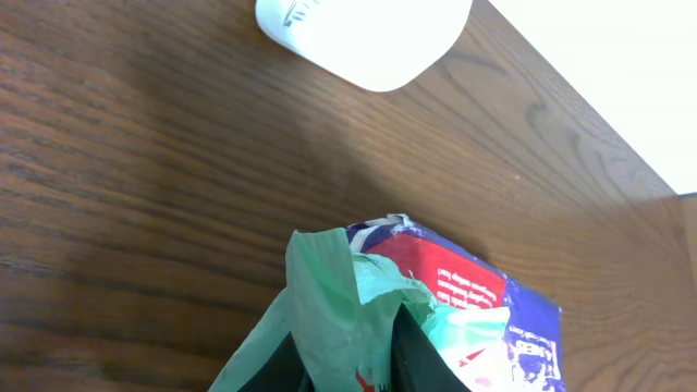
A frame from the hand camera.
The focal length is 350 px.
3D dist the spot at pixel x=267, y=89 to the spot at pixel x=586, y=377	353 mm
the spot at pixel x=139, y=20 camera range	131 mm
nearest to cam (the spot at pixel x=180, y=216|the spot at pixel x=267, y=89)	the spot at pixel x=180, y=216
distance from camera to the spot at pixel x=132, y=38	129 mm
